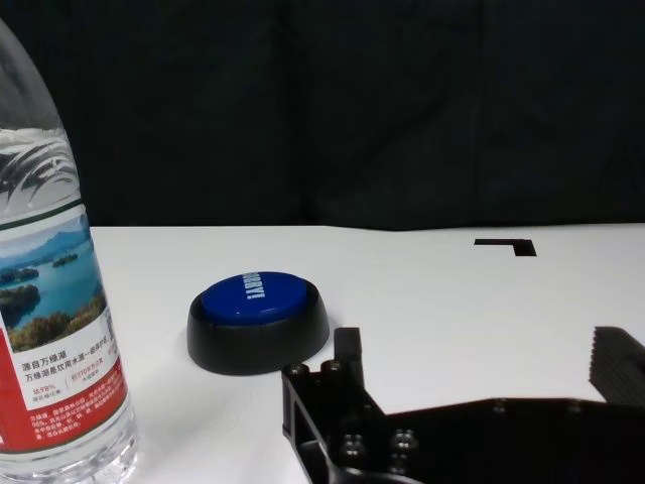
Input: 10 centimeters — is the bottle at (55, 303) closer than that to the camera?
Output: no
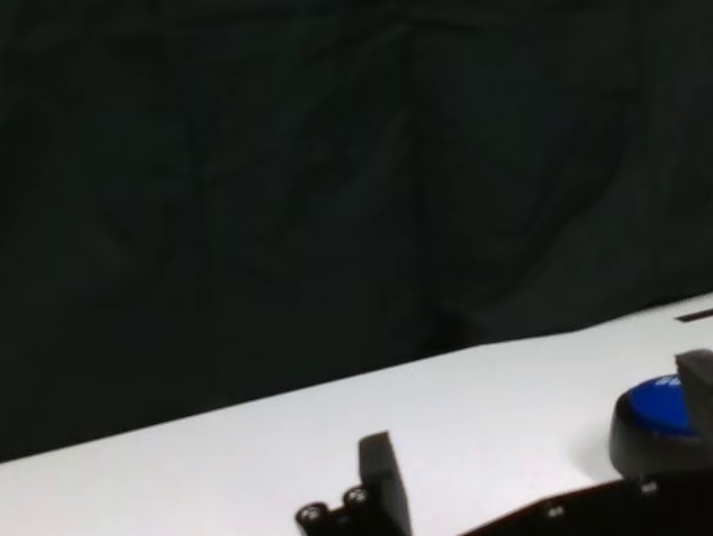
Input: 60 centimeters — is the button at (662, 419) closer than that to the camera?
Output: yes
